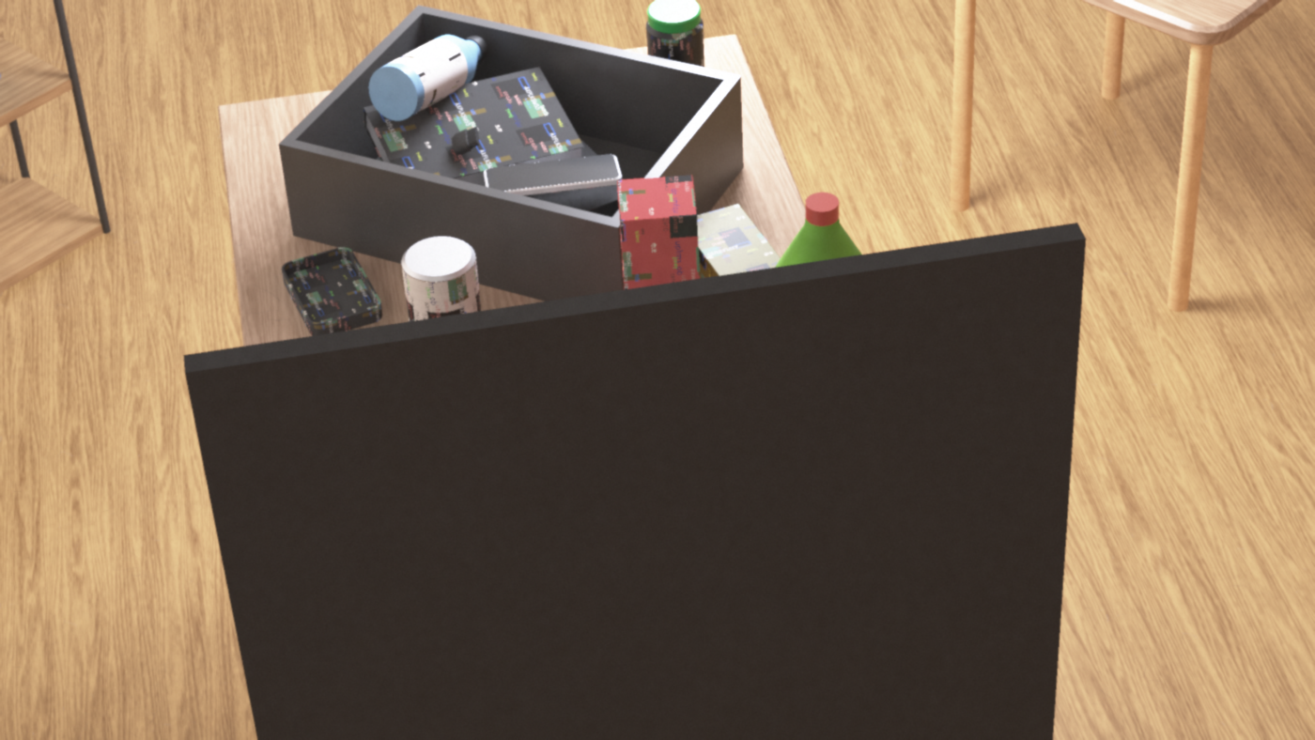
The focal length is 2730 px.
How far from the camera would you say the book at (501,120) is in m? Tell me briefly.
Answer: Around 2.95 m.
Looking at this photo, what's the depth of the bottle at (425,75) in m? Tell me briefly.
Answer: Somewhere near 2.91 m.
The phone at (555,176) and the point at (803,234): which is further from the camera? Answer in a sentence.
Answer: That would be the phone at (555,176).
